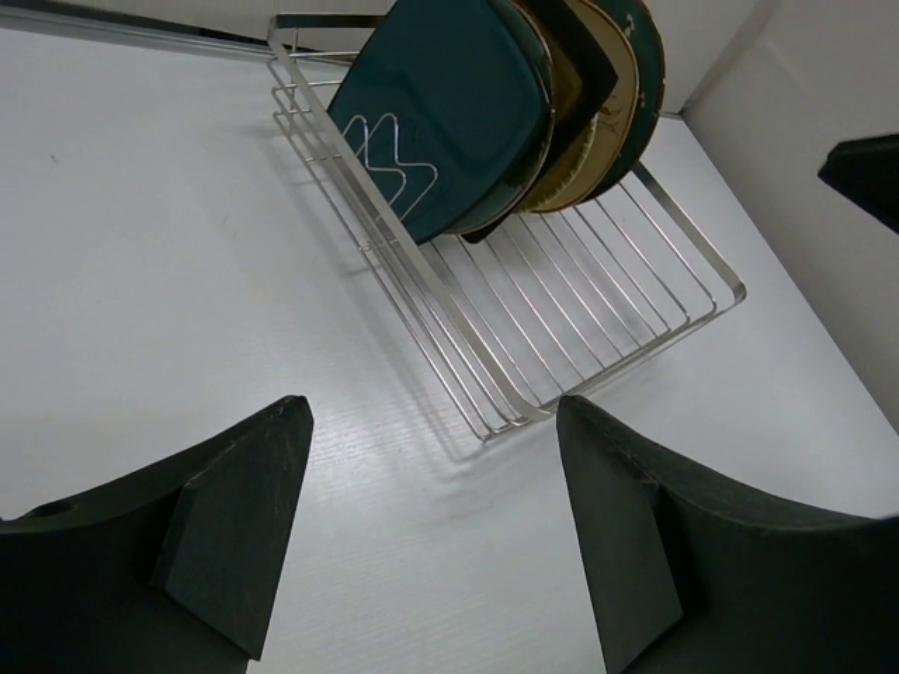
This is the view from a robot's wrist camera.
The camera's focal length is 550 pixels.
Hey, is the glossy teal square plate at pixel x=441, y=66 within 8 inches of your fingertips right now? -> no
